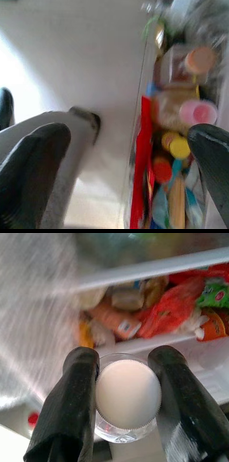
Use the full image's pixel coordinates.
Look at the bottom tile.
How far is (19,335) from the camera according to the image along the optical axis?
185 mm

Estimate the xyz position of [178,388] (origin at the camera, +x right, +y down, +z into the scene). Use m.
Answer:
(0.023, 0.015, 0.069)

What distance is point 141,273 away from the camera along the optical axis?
1.018ft

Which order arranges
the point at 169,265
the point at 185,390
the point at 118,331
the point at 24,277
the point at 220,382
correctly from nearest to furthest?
the point at 185,390 < the point at 24,277 < the point at 169,265 < the point at 118,331 < the point at 220,382

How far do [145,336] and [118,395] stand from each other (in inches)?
15.79

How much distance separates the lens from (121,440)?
94 mm

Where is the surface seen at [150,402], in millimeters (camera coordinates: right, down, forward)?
(15, 23, 79)

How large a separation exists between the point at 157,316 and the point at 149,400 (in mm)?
398

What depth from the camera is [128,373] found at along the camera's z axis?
83 millimetres

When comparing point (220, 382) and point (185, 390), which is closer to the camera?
point (185, 390)

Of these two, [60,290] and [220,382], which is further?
[220,382]

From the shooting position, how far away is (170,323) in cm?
45.0

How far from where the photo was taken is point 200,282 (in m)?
0.443

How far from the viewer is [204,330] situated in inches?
18.17

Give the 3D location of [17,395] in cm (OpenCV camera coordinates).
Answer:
(-12.4, 6.2, 24.0)

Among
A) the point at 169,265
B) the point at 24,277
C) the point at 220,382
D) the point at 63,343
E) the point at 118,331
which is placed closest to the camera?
the point at 24,277

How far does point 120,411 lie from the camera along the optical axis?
7.8 centimetres

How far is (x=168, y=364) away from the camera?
82mm

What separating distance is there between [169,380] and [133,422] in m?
0.022

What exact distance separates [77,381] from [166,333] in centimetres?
42.5

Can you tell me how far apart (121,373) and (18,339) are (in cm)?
14.5

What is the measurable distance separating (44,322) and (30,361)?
0.175 feet

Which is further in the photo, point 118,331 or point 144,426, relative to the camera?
point 118,331
